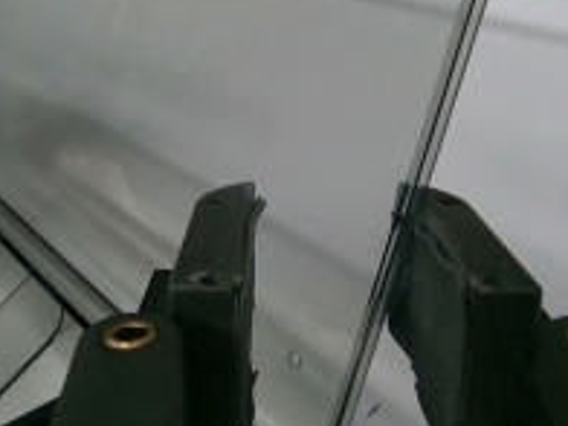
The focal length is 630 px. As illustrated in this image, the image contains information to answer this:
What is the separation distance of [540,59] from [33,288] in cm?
19.3

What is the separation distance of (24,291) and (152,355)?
179 mm

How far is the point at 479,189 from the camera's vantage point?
18.8 centimetres

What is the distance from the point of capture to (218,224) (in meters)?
0.089

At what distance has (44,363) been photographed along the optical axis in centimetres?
20.1

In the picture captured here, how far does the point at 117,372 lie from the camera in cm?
6.3

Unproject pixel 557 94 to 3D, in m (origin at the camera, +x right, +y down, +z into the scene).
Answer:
(0.085, -0.037, 0.198)

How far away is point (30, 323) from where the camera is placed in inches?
8.42

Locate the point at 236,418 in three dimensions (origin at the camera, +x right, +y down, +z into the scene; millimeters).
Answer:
(-6, 24, 75)

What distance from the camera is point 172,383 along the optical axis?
0.202 ft

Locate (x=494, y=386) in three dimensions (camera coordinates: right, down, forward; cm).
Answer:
(2.5, 2.1, 7.7)

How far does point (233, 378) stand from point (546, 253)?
121 mm

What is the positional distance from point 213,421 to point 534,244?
12.4 centimetres

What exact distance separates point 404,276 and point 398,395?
75 millimetres

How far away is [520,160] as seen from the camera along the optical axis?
0.188m

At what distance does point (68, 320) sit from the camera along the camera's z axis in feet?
0.687

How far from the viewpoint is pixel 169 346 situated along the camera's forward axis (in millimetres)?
67
